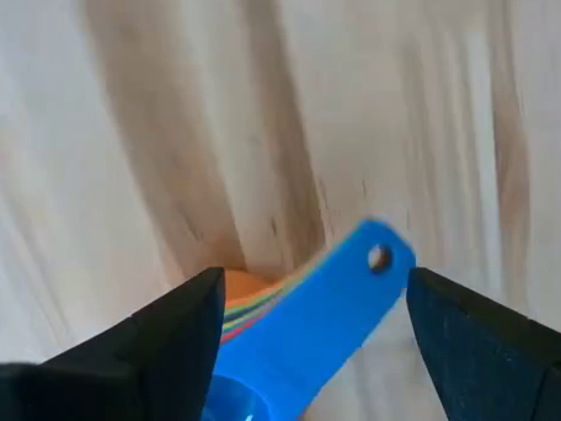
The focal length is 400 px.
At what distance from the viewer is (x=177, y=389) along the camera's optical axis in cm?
7.3

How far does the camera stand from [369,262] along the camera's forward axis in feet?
0.467

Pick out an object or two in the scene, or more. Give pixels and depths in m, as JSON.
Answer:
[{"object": "blue handle", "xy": [363, 270], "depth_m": 0.142}]

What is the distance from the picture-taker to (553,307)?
0.703ft

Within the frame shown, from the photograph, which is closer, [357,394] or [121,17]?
[121,17]

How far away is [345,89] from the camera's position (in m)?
0.185

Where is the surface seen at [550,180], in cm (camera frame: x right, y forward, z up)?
(13.4, 19.4, 1.5)

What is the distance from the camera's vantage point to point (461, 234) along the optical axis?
0.669 ft

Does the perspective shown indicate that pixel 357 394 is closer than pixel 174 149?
No

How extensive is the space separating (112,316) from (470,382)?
200 mm

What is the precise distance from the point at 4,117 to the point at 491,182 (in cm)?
24.1

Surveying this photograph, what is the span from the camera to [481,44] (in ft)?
0.583

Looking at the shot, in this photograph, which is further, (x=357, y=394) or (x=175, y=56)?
(x=357, y=394)

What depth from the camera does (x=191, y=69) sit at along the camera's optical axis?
185mm

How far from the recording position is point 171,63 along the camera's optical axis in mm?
184

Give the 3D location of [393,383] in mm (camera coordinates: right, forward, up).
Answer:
(67, 232, -102)

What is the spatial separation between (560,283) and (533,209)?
4.7 cm

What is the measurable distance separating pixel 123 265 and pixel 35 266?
49mm
